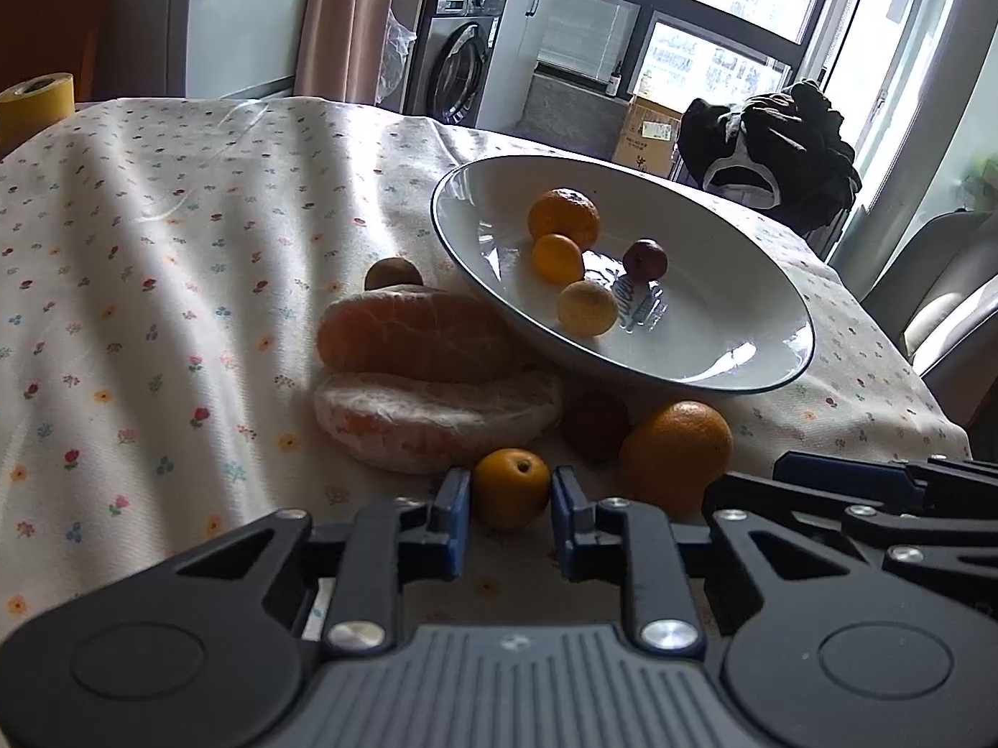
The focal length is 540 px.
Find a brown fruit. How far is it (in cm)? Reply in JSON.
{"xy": [597, 425], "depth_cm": 19.4}
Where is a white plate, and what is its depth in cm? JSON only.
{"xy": [725, 321], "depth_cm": 28.6}
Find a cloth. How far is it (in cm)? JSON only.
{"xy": [792, 172], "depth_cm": 99.2}
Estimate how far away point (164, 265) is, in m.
0.20
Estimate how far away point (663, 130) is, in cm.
221.1
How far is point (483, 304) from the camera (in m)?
0.21
